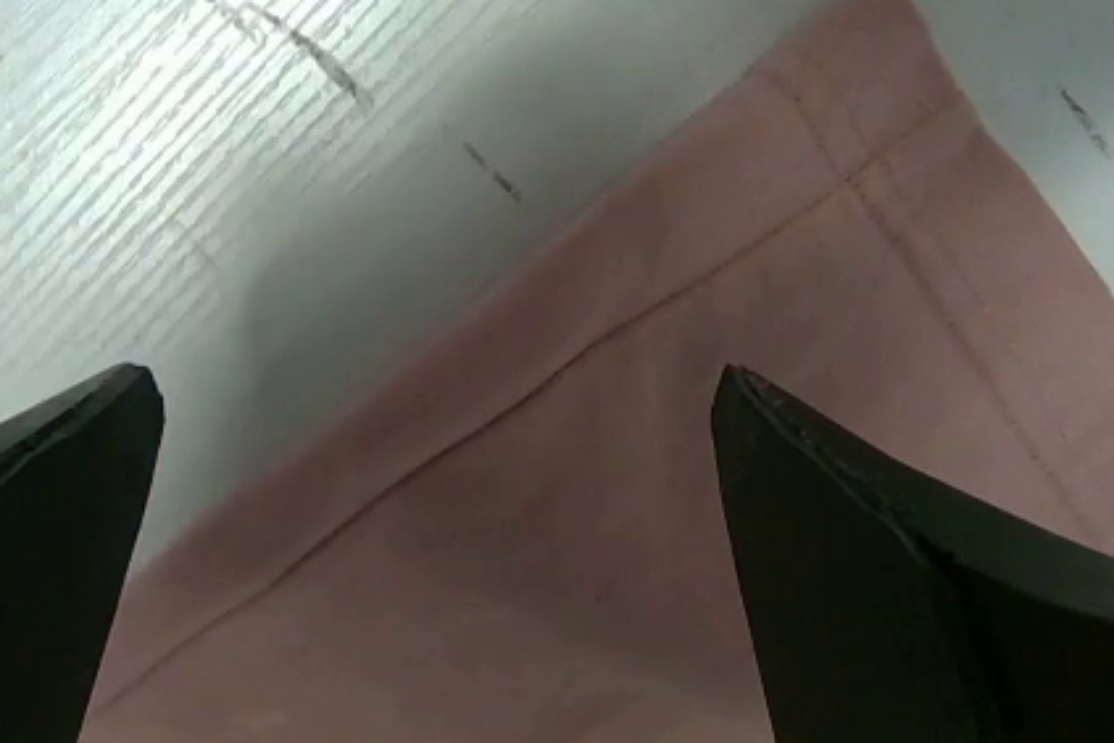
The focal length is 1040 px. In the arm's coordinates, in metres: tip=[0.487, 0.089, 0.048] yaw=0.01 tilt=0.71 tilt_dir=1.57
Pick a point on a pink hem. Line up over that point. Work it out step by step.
Pink hem: pixel (691, 504)
Where the gripper would land: (441, 342)
Offset right in the image ≈ 0.046 m
Offset up in the image ≈ -0.030 m
Image right, in the arm's axes = (cos(yaw), sin(yaw)) = (cos(0.01), sin(0.01)) = (1.000, 0.010)
Image up, in the arm's axes = (-sin(yaw), cos(yaw)) = (-0.010, 1.000)
Move = offset right × image right + offset up × image up = 0.046 × (1.000, 0.010) + (-0.030) × (-0.010, 1.000) = (0.046, -0.030) m
Target = tip + move = (0.487, 0.089) + (0.046, -0.030) = (0.533, 0.059) m
Length of the move = √(0.046² + (-0.030)²) = 0.055 m
Already lined up (within 0.02 m)? 0.055 ≥ 0.02, so no
